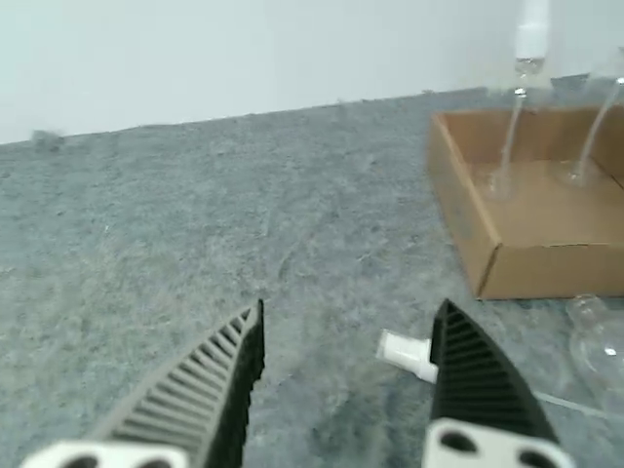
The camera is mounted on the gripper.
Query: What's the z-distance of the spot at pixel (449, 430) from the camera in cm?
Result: 7.5 cm
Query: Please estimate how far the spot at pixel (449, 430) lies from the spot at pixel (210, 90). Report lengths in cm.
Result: 44.9 cm
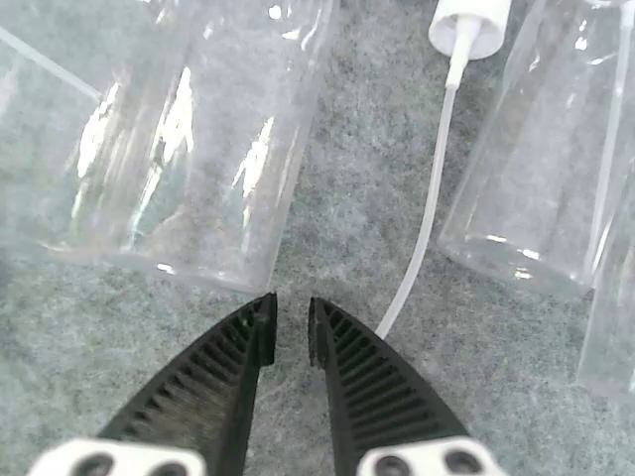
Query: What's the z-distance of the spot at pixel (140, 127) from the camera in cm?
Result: 13.8 cm
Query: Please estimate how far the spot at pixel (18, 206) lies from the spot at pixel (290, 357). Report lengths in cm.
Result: 9.1 cm
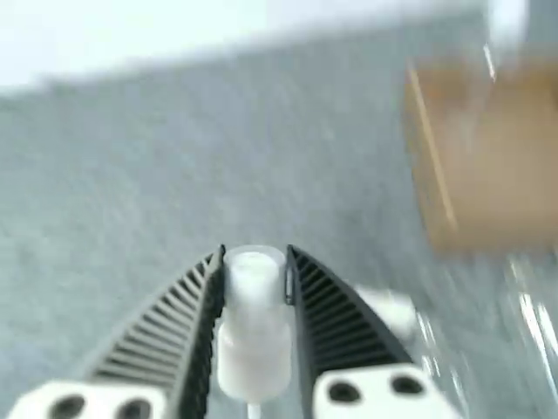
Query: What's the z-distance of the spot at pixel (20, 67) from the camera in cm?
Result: 43.1 cm
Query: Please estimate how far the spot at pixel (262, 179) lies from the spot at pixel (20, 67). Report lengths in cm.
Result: 30.1 cm
